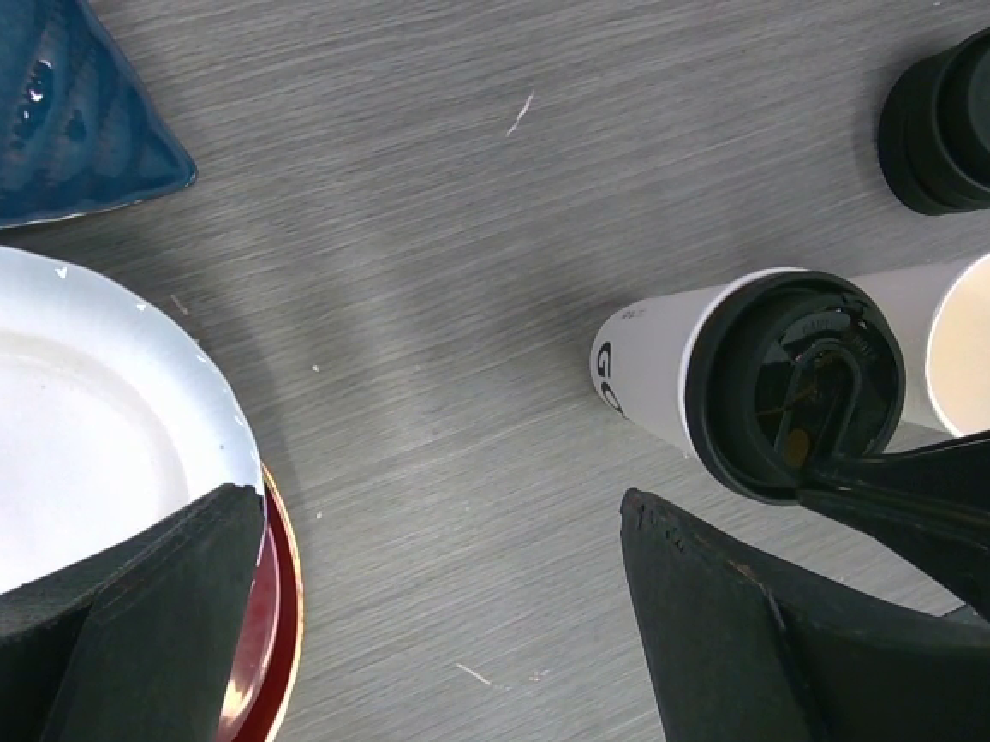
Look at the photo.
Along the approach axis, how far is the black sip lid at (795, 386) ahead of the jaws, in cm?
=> ~7.5 cm.
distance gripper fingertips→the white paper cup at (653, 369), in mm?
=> ~154 mm.
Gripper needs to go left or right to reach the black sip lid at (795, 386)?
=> Right.
